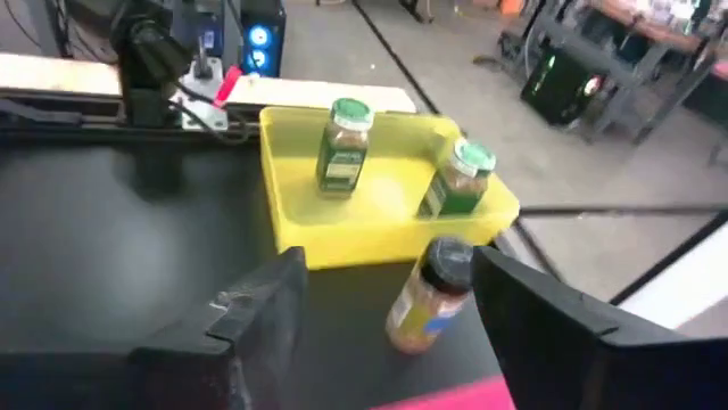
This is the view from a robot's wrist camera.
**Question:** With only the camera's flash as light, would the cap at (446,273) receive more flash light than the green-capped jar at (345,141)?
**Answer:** Yes.

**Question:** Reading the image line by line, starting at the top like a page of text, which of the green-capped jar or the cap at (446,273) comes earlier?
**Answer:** The green-capped jar.

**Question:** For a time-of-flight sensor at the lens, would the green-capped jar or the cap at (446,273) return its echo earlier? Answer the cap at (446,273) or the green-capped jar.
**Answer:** The cap.

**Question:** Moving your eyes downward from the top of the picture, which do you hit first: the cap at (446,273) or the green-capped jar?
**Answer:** The green-capped jar.

